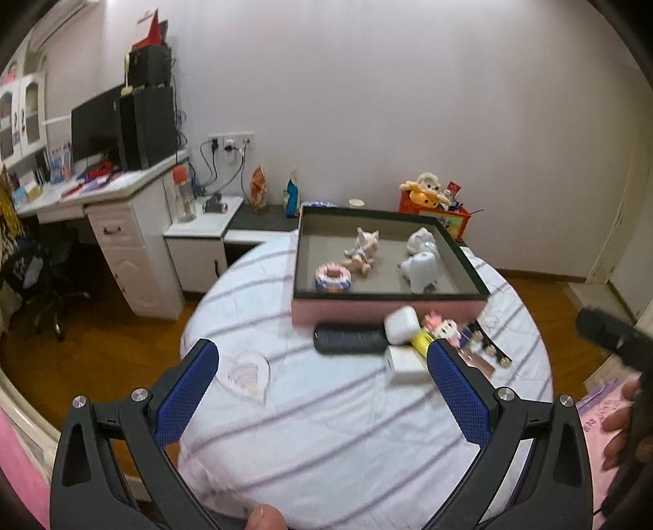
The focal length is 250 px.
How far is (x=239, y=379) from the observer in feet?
0.814

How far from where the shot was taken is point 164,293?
1020 millimetres

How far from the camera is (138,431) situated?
46 millimetres

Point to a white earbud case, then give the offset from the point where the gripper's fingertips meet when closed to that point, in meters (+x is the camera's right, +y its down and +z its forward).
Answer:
(402, 324), offset (0.098, 0.032, 0.152)

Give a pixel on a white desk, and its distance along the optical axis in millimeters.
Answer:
[123, 228], 773 millimeters

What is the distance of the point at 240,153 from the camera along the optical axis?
112.4cm

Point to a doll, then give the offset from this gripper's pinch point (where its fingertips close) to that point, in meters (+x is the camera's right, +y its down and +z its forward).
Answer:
(361, 253), offset (0.065, -0.059, 0.261)

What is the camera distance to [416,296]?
29.9cm

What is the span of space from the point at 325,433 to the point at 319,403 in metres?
0.034

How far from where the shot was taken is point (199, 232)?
3.261ft

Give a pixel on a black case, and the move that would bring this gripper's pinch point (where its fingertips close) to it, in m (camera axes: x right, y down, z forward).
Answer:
(349,338), offset (0.036, 0.051, 0.166)

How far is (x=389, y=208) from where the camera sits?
1.341m

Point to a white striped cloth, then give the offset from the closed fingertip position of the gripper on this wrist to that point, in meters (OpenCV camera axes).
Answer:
(327, 428), offset (0.007, 0.126, 0.084)

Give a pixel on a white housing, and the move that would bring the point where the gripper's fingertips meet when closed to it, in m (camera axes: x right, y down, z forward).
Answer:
[420, 267], offset (0.152, -0.036, 0.227)

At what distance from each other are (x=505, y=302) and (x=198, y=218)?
1193mm

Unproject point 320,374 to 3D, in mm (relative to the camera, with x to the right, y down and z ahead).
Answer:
(0, 120, 266)

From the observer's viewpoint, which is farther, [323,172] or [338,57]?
[323,172]

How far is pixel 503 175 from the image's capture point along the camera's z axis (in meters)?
1.153

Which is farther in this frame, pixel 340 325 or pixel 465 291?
pixel 465 291

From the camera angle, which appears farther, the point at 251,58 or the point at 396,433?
the point at 251,58

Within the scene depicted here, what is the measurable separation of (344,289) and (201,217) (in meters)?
0.979

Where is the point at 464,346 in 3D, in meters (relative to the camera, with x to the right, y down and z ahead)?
(0.194, 0.105, 0.286)

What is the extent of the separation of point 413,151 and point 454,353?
129.7cm
